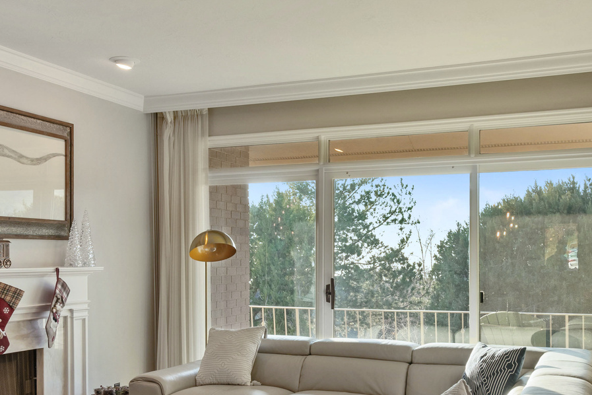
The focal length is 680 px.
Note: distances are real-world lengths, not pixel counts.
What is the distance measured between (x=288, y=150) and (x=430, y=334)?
1954 mm

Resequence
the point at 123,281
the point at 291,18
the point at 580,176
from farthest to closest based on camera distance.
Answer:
the point at 123,281
the point at 580,176
the point at 291,18

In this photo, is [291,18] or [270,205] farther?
[270,205]

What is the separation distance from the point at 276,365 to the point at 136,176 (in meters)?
2.23

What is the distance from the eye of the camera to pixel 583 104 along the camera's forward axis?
188 inches

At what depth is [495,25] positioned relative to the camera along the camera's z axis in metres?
4.01

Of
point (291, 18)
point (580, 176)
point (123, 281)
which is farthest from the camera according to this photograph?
point (123, 281)

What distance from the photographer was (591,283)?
4.68 meters

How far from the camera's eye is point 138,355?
5883 mm

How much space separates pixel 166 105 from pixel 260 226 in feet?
4.32

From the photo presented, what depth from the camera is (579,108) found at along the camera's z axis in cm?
477

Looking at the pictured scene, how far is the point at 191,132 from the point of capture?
602 centimetres

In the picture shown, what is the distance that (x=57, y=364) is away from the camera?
16.1ft

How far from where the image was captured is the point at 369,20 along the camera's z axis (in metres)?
3.97

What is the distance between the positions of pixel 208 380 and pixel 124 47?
2271mm

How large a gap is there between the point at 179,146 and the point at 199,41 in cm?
177

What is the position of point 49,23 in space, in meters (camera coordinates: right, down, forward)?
(-1.42, -0.99, 4.15)

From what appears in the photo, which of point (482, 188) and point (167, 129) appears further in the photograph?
point (167, 129)

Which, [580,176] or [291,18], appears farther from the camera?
[580,176]

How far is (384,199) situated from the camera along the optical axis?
5.46 metres

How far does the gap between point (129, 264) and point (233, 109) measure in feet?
5.27

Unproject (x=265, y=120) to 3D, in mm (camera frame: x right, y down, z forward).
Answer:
(-247, -640, 5897)

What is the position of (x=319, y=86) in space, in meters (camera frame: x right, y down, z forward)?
(0.19, -0.85, 5.40)
